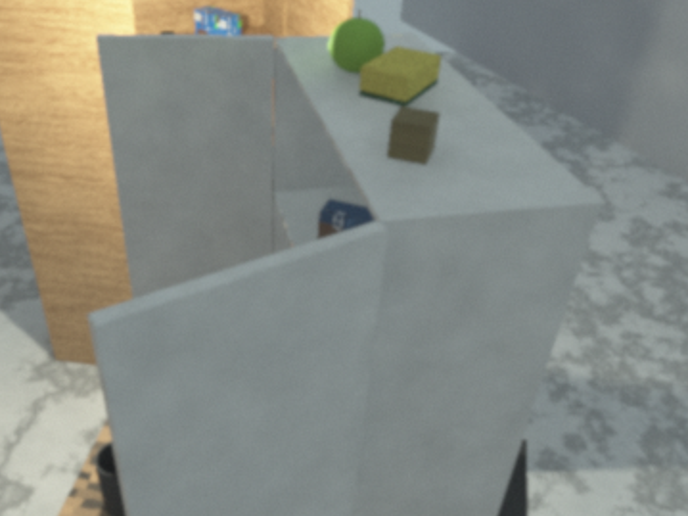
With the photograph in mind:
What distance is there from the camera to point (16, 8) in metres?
1.611

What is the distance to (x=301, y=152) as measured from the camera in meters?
1.006

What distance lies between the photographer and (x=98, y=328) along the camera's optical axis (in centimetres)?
41.4

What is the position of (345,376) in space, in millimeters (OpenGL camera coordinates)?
(1, -104, -595)

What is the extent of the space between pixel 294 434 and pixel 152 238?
55.8 cm

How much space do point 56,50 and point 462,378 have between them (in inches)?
56.50

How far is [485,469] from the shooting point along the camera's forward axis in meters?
0.760

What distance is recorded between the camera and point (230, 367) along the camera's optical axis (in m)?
0.502

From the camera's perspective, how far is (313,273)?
0.504 meters

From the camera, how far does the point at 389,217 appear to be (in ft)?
1.774

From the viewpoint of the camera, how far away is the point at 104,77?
2.968ft

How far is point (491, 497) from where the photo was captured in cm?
79.6

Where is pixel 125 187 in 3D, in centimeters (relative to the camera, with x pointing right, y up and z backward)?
(-32.4, 10.5, -99.8)

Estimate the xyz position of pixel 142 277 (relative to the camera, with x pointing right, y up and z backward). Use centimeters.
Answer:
(-32.7, -3.1, -109.1)
